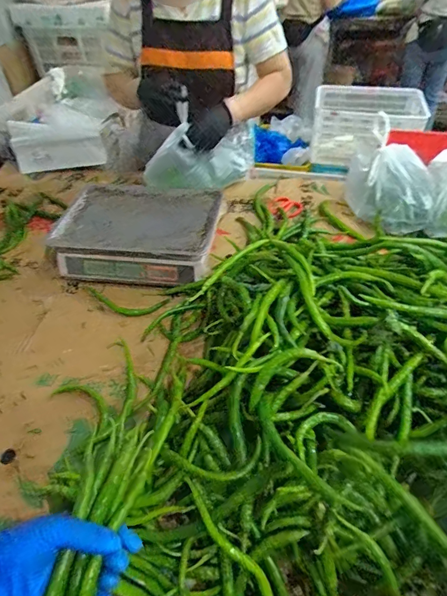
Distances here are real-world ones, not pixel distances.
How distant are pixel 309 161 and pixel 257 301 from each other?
2002 mm

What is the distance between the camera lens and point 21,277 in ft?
2.80

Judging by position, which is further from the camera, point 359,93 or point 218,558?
point 359,93

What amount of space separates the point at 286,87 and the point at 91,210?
2.180ft

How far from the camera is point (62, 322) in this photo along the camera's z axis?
2.504 feet

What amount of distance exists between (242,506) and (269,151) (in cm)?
223.9

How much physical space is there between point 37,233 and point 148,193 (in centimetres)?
28.7

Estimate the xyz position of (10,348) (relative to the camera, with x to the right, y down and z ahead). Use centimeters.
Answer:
(-39.2, 9.3, 71.8)

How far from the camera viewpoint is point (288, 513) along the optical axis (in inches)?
17.42

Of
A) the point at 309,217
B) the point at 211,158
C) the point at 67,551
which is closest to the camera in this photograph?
the point at 67,551

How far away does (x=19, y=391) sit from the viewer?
647 millimetres

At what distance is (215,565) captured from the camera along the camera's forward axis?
0.45 metres

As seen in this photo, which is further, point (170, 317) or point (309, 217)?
point (309, 217)

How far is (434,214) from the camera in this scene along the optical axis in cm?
86.9

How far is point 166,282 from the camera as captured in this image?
2.625 ft

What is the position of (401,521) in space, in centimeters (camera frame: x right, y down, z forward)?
(19.7, 24.7, 43.1)

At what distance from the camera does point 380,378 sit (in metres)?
0.48

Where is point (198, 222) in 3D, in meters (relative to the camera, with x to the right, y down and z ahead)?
(-0.053, -0.162, 0.833)

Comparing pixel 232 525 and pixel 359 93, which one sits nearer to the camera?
pixel 232 525

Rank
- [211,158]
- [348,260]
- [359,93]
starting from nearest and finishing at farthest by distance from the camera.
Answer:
[348,260] → [211,158] → [359,93]

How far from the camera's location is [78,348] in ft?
2.32

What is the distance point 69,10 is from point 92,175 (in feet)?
2.77

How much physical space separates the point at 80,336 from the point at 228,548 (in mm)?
458
